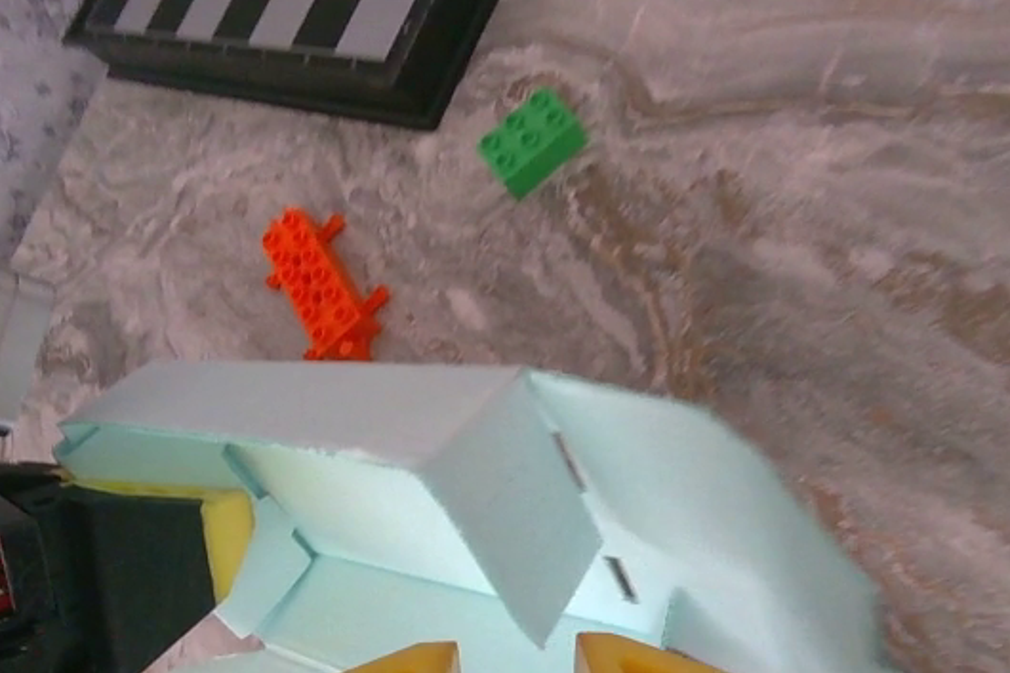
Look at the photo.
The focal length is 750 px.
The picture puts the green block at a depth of 370 mm.
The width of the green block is 47 mm.
